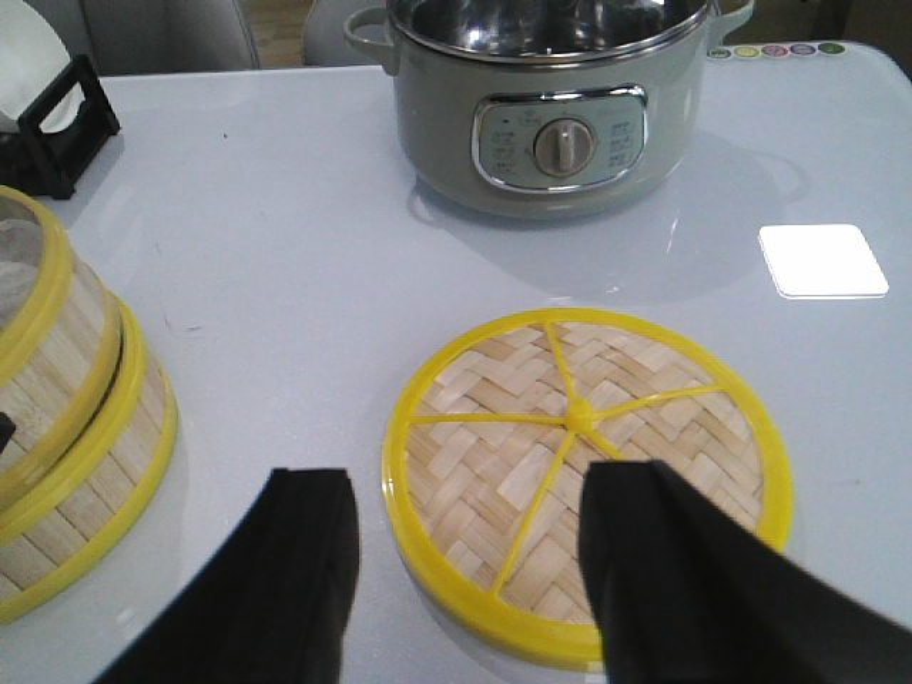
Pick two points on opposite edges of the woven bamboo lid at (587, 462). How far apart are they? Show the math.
Real size ≈ 21.8 cm
Endpoints: (413, 575), (731, 370)
Size in pixels = √((731 − 413)² + (575 − 370)²) = 378 px
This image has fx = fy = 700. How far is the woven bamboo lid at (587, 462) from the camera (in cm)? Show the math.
Depth = focal length × real size ÷ size in pixels = 700 × 21.8 ÷ 378 = 40.4 cm
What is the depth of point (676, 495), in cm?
9.3
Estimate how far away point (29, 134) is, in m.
0.577
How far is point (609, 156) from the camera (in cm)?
48.4
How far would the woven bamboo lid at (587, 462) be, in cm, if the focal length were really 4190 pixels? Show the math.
Depth = focal length × real size ÷ size in pixels = 4190 × 21.8 ÷ 378 = 241.6 cm
